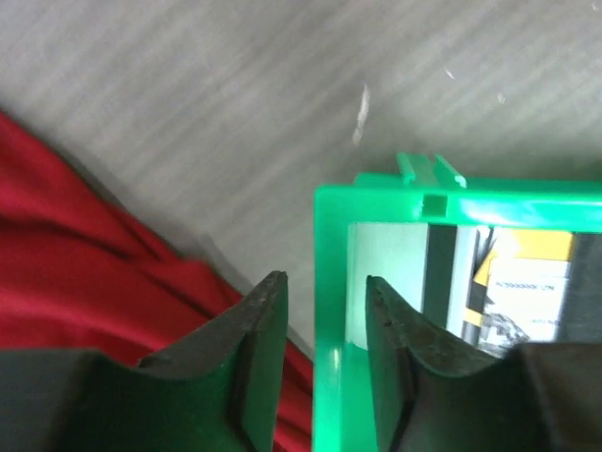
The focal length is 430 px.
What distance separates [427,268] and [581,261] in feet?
0.202

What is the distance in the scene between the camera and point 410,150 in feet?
0.629

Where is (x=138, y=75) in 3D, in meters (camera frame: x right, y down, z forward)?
(-0.075, -0.070, 0.203)

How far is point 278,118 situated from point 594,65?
0.138 meters

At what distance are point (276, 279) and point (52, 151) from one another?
5.76 inches

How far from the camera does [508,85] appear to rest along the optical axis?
0.579 feet

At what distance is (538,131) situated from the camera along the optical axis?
179mm

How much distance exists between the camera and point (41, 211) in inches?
7.78

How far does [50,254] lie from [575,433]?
212 millimetres

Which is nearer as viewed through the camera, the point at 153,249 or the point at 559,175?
the point at 559,175

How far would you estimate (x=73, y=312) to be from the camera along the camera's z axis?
0.589 feet

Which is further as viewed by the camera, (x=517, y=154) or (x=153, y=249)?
(x=153, y=249)

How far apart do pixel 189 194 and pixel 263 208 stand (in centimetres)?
3.8

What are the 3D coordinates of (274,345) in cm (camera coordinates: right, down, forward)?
(-0.6, 2.9, 10.2)

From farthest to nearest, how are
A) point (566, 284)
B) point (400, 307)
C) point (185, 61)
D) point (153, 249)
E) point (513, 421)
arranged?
1. point (153, 249)
2. point (185, 61)
3. point (566, 284)
4. point (400, 307)
5. point (513, 421)

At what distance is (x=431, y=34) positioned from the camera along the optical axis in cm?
17.6

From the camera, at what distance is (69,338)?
0.219m

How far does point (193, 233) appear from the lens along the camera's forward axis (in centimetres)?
22.2

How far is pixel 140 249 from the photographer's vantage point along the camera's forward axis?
21.5 cm

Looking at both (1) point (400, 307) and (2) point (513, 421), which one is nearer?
(2) point (513, 421)

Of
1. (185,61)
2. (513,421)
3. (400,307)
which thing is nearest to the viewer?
(513,421)

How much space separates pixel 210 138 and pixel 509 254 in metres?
0.144

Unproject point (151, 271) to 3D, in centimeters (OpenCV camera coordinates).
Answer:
(-7.0, 2.2, 20.6)
